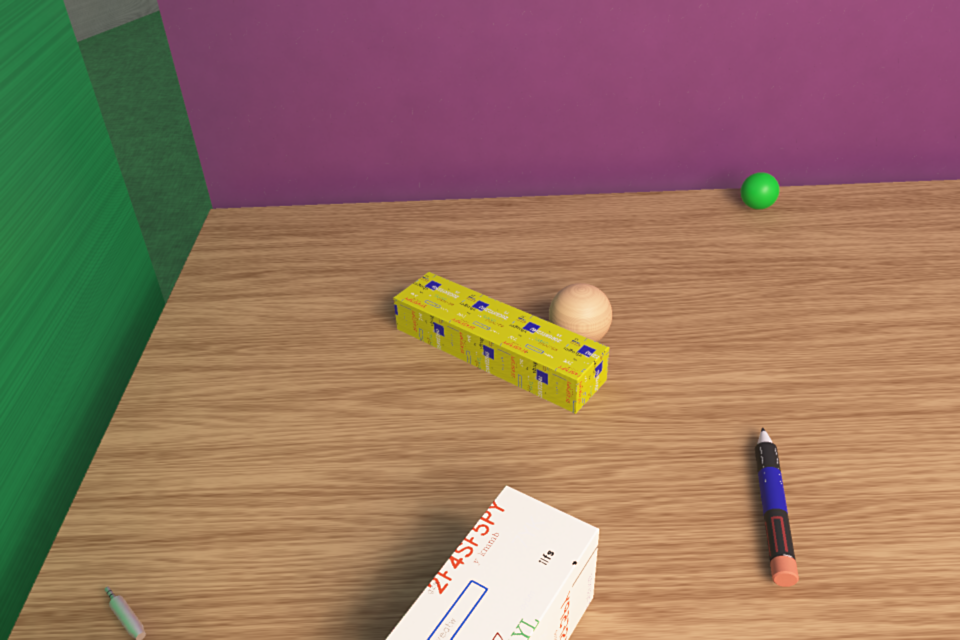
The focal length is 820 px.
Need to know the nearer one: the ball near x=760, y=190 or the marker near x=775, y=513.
the marker
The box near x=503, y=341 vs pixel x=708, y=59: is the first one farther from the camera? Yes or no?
no
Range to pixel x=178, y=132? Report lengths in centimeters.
~296.7 cm
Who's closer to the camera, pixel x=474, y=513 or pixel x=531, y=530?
pixel x=531, y=530
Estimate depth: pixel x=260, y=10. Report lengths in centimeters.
~83.6 cm
